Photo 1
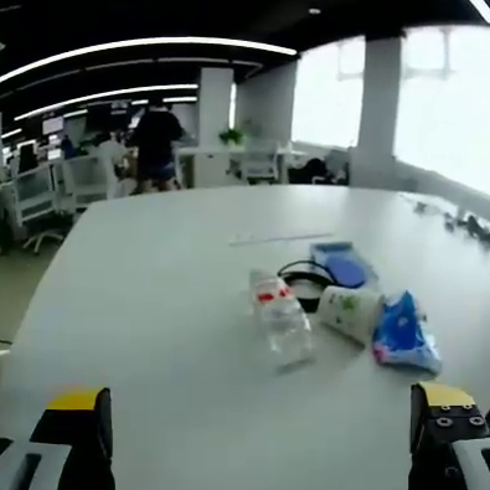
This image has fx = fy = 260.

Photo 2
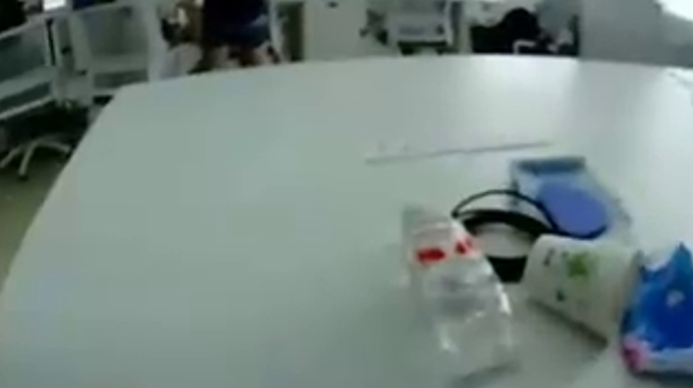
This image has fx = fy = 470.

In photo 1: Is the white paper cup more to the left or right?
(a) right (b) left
a
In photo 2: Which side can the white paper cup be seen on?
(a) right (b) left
a
